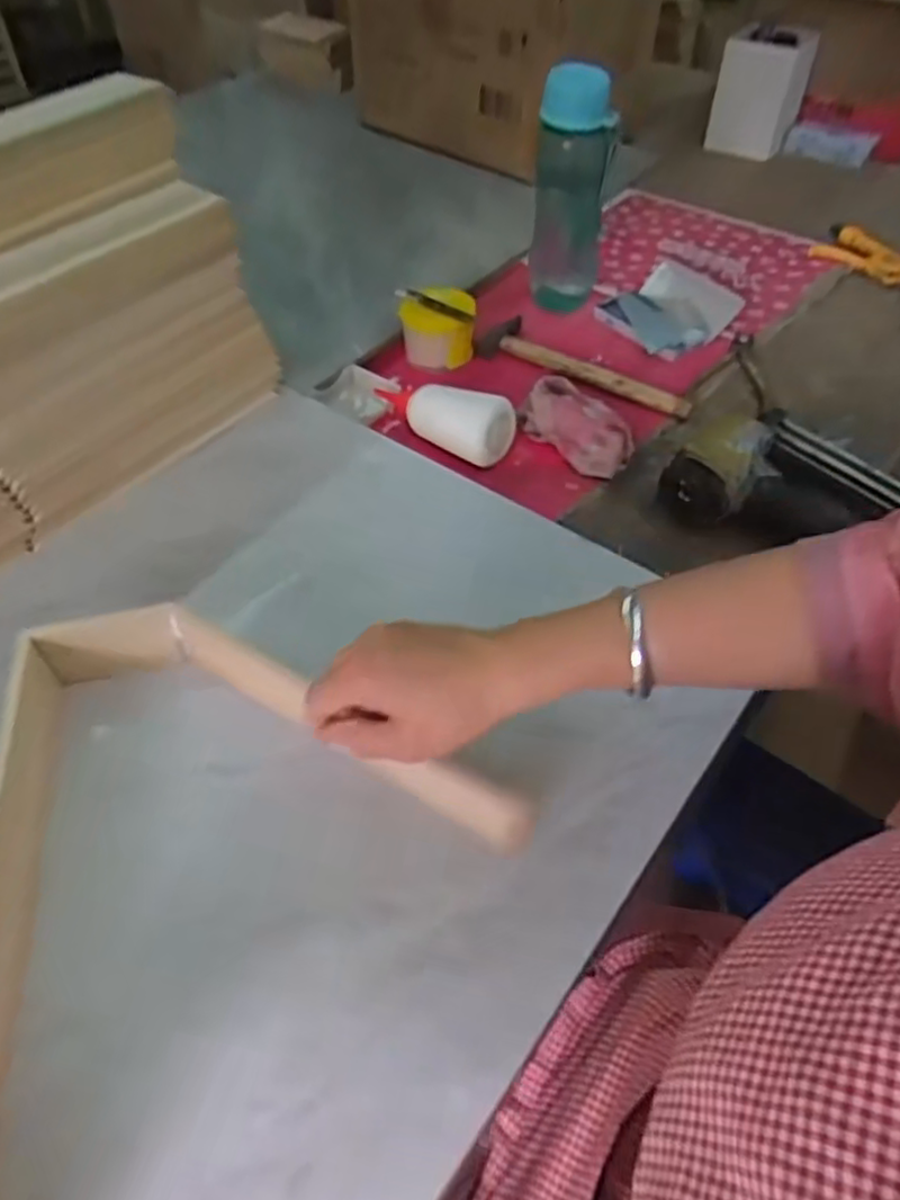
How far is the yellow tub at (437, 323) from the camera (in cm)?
82.8
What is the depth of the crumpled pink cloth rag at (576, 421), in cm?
72.6
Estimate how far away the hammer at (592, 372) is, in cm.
80.8
